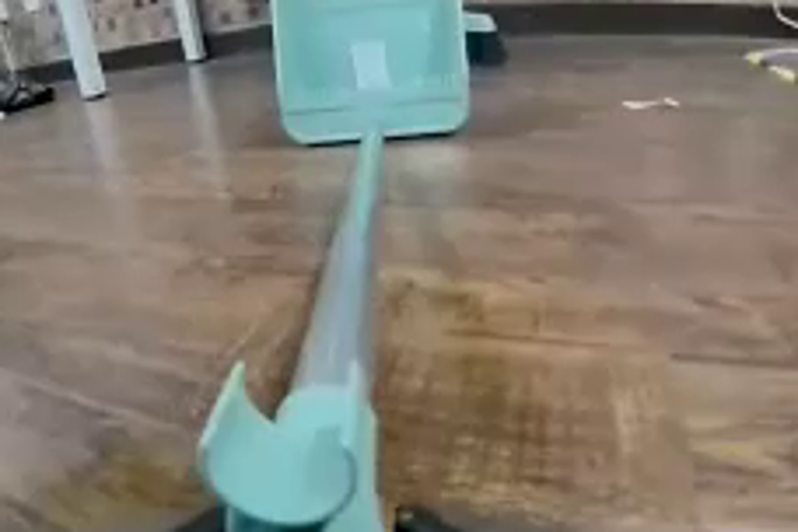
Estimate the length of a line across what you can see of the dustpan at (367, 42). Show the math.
Real span: about 23.4 cm
Edges: (273, 51), (462, 34)
Apparent span = sqrt((462 - 273)^2 + (51 - 34)^2) = 190 px
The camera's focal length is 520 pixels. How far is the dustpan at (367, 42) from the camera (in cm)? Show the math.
Depth = focal length * real span / apparent span = 520 * 23.4 / 190 = 64.0 cm
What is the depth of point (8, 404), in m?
0.252
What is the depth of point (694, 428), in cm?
18.2
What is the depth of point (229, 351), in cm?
27.7
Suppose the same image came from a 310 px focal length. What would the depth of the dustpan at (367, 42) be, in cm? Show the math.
Depth = focal length * real span / apparent span = 310 * 23.4 / 190 = 38.2 cm
